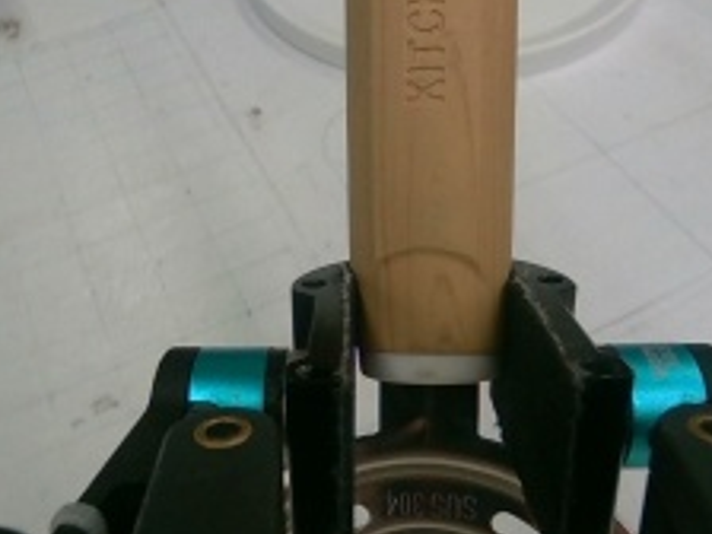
the wooden-handled ladle at (430, 119) camera distance: 7.9cm
depth at the surface at (681, 294): 23.5cm
camera-to-surface at (214, 20) distance: 35.4cm
the surface at (621, 185) depth: 26.8cm
estimated depth of the surface at (589, 370): 6.8cm
the surface at (675, 462) depth estimate: 6.3cm
true distance the surface at (621, 185) to the wooden-handled ladle at (430, 119): 21.2cm
the surface at (14, 383) camera depth: 22.8cm
